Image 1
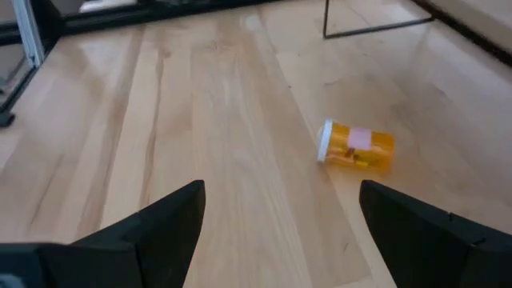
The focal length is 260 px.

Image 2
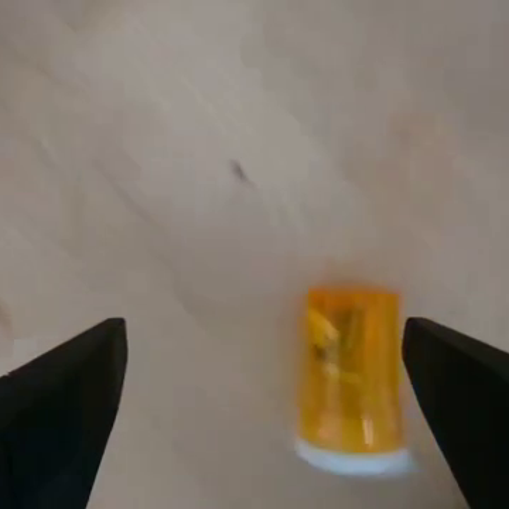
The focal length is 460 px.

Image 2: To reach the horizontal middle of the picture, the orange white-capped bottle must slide left.
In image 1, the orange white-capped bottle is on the right.
